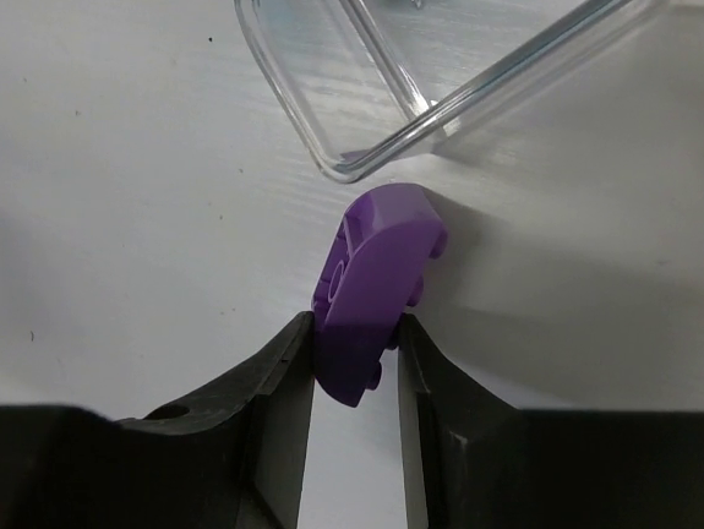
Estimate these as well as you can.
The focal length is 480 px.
The point at column 639, row 52 to the loose purple lego near column 383, row 260, how far? Round it. Tell me briefly. Just about 8 centimeters.
The point at column 388, row 385 to the point at column 552, row 198, how far? Round it. Tell me briefly. Just about 8 centimeters.
The point at column 533, row 323 to the point at column 236, row 247, how far? Round it. Tell me briefly. Just about 11 centimeters.
The point at column 114, row 247 to the point at column 634, row 376, how far? Round it. Tell me briefly. Just about 20 centimeters.
The point at column 639, row 52 vs the point at column 114, row 247: is the first one nearer the camera? Yes
Need depth of the loose purple lego near column 383, row 260 from the camera. Round it. Tell me briefly. Approximately 13 centimeters.
What depth would a depth sensor at the camera report for the point at column 388, row 385? Round it. Answer in a sentence. Its depth is about 17 centimeters.
